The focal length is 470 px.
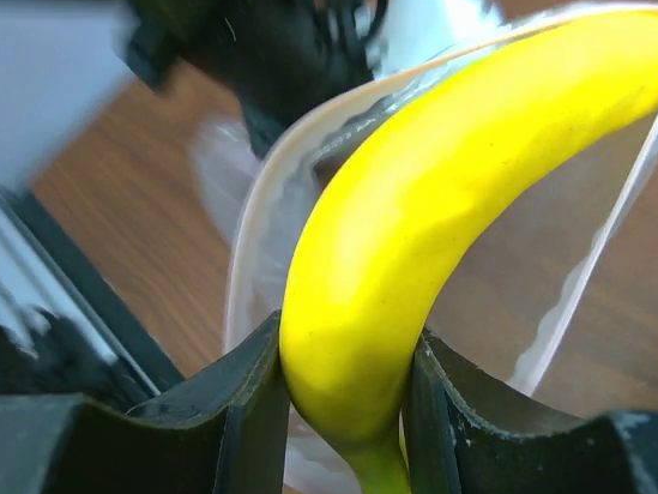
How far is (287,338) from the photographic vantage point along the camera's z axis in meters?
0.11

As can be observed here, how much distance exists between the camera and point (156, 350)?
380mm

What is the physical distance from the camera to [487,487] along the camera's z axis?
0.181ft

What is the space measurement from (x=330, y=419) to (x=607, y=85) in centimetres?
10.0

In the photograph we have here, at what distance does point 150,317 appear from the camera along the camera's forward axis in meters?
0.39

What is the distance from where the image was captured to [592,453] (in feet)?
0.12

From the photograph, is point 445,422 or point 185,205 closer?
point 445,422

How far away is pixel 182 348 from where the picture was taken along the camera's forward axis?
37.2 cm

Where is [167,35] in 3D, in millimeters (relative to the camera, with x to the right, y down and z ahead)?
(-58, -76, 173)

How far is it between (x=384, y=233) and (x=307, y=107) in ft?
0.54

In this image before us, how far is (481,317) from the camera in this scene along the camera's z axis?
311 millimetres

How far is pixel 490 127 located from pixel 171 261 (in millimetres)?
349

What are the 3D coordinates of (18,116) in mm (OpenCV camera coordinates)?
(-310, -130, 487)

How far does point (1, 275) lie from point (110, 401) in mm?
195

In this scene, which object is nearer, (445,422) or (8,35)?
(445,422)

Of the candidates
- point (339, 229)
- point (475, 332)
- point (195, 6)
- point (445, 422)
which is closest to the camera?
point (445, 422)

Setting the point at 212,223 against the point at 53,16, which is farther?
the point at 53,16

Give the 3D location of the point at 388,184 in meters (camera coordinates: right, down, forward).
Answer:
(0.013, -0.014, 0.102)

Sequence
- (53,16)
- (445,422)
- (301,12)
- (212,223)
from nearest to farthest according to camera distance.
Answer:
(445,422)
(301,12)
(212,223)
(53,16)

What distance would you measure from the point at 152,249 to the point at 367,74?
25.0 centimetres

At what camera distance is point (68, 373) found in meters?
0.39

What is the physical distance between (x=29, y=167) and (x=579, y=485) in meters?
0.60

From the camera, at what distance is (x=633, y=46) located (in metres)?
0.10
